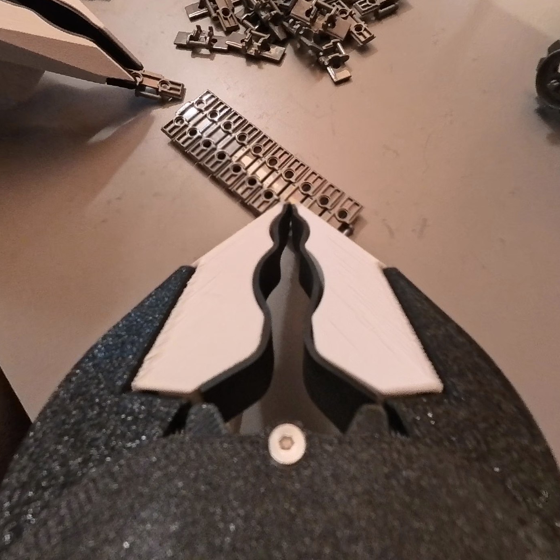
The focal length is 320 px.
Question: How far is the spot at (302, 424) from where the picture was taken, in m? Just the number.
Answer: 0.150

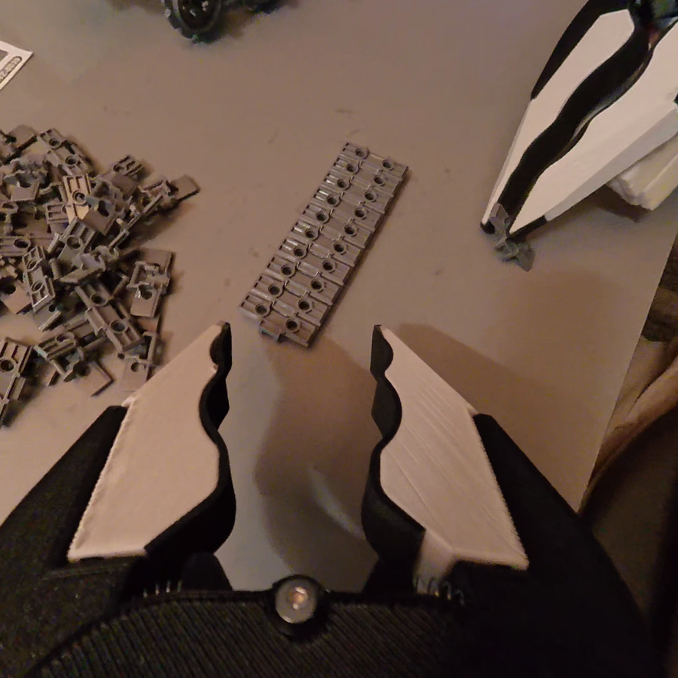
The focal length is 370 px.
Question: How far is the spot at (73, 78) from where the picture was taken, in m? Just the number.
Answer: 0.218

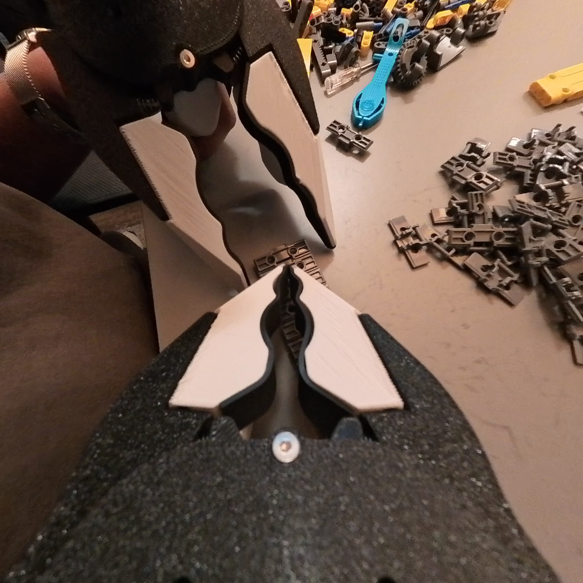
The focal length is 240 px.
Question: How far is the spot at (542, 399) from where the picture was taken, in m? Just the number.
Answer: 0.134

